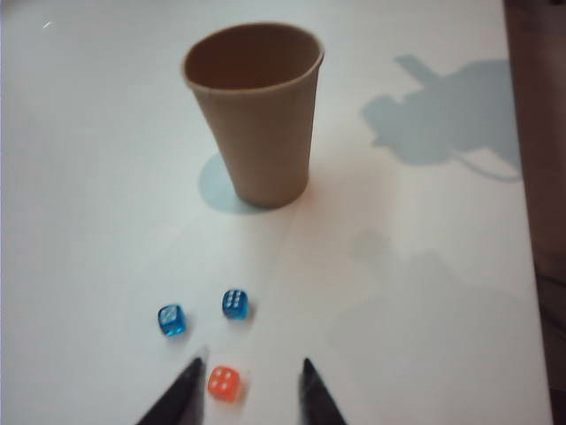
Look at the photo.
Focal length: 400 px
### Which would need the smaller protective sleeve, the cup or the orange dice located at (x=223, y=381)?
the orange dice

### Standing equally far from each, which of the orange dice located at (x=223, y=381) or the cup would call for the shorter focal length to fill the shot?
the cup

